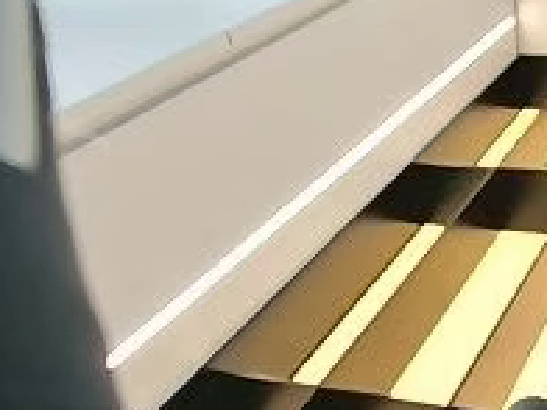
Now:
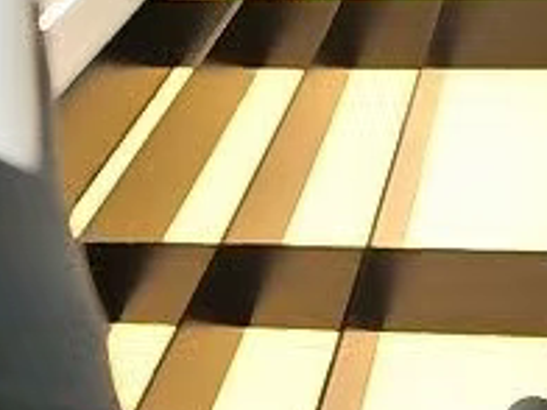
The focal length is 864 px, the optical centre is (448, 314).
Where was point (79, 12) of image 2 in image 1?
[349, 178]
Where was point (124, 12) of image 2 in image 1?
[386, 176]
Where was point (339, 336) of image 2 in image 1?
out of view
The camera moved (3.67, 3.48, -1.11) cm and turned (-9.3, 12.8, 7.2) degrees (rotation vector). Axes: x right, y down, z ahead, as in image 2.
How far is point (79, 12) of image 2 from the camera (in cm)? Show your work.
Match in image 1: (349, 178)
Lens distortion: too large to triangulate
Depth ≈ 119.7 cm
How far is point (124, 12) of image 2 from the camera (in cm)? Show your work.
Match in image 1: (386, 176)
Lens distortion: too large to triangulate
Depth ≈ 130.1 cm
